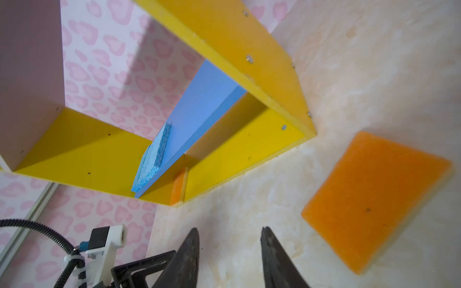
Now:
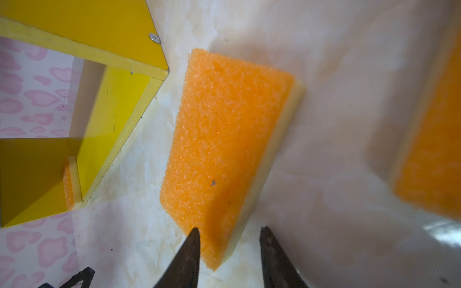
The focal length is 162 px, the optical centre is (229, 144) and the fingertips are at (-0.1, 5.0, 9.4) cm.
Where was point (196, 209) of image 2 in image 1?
[345, 225]
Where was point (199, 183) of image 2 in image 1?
[352, 208]
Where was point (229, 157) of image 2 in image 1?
[388, 196]
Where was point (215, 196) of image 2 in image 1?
[368, 219]
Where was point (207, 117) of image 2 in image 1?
[368, 170]
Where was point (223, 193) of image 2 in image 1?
[378, 218]
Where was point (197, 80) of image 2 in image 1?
[361, 147]
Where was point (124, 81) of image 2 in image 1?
[274, 132]
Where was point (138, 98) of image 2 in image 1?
[286, 145]
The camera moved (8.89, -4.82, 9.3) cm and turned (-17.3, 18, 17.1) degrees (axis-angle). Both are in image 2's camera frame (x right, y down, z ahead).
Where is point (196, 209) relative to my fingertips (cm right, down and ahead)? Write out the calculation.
Same point in image 1: (345, 225)
Lens distortion: small
Without the rotation = (345, 225) rotated by (17.3, -18, -17.1) degrees = (284, 141)
Shift in x = 284 - 196 = 88 px
Pixels from centre = 284 - 229 = 55 px
Depth = (focal length * move right - pixels from centre * move ahead) / shift = (162 * 8.89 - 55 * 9.3) / 88 = (1440.18 - 511.5) / 88 = 928.68 / 88 = 10.6 cm
Right of the camera ≈ -2.1 cm
Down from the camera ≈ 4.0 cm
Offset = (right, down, depth) - fingertips = (-2.1, 4.0, 10.6) - (-0.1, 5.0, 9.4) = (-2.0, -1.0, 1.2) cm
Is that point where the fingertips would close? maybe
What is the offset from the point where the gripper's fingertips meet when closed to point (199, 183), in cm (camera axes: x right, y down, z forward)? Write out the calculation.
Same point in image 1: (352, 208)
Lens distortion: small
Without the rotation = (352, 208) rotated by (17.3, -18, -17.1) degrees = (287, 126)
Shift in x = 287 - 199 = 88 px
Pixels from centre = 287 - 229 = 58 px
Depth = (focal length * move right - pixels from centre * move ahead) / shift = (162 * 8.89 - 58 * 9.3) / 88 = (1440.18 - 539.4) / 88 = 900.78 / 88 = 10.2 cm
Right of the camera ≈ -1.9 cm
Down from the camera ≈ 2.3 cm
Offset = (right, down, depth) - fingertips = (-1.9, 2.3, 10.2) - (-0.1, 5.0, 9.4) = (-1.8, -2.7, 0.8) cm
Is that point where the fingertips would close? no
